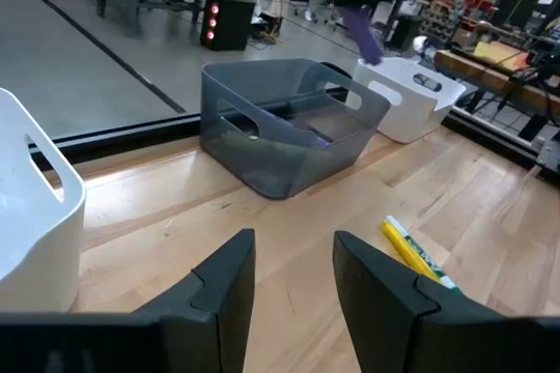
<question>State the gripper-frame displacement from the fingertips to the yellow highlighter located at <409, 254>. Use inches.</question>
<answer>5 right; 4 down; 7 forward</answer>
<question>State the gripper-frame displacement from the fingertips to the yellow-green marker located at <437, 268>. Use inches.</question>
<answer>5 right; 4 down; 6 forward</answer>
